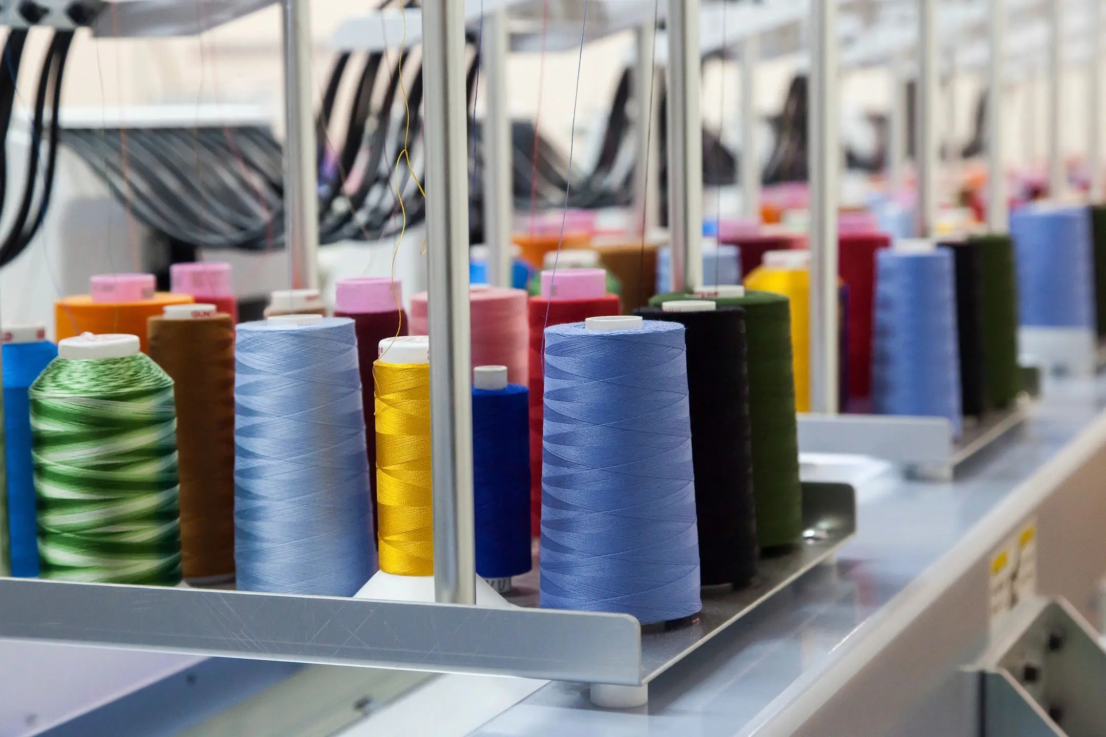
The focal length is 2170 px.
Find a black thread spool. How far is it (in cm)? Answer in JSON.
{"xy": [718, 435], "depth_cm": 130.1}
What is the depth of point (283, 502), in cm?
125.9
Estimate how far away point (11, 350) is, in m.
1.34
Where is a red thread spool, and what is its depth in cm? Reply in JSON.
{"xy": [369, 331], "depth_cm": 138.6}
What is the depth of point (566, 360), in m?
1.21
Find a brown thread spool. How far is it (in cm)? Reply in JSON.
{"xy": [203, 431], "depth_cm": 133.7}
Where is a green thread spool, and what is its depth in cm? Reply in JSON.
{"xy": [769, 411], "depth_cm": 138.5}
